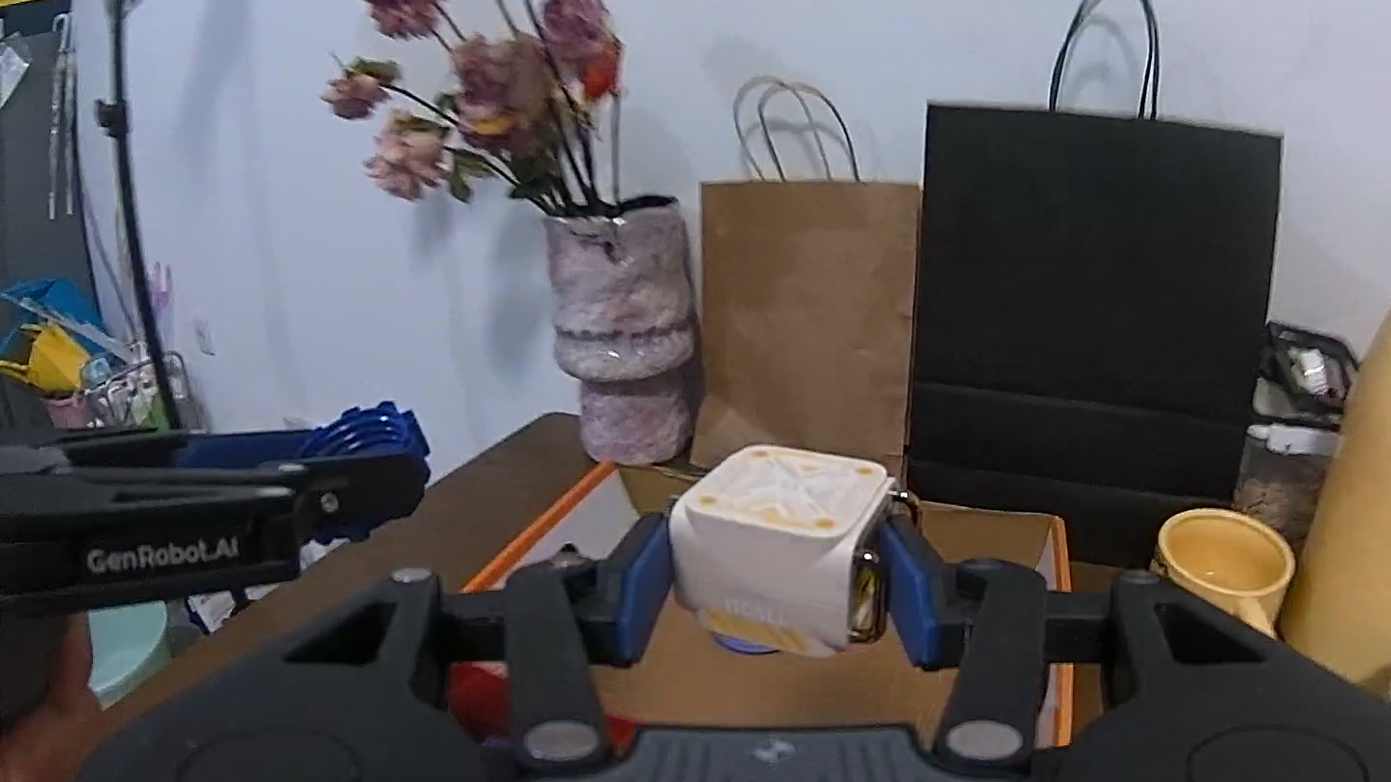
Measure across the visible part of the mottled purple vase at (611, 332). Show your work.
Actual span ≈ 12.7 cm
Endpoints: (555, 336), (694, 327)
Span in the image = √((694 − 555)² + (336 − 327)²) = 139 px
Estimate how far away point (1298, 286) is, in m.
0.479
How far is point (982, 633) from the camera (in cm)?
7.7
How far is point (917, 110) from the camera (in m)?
0.564
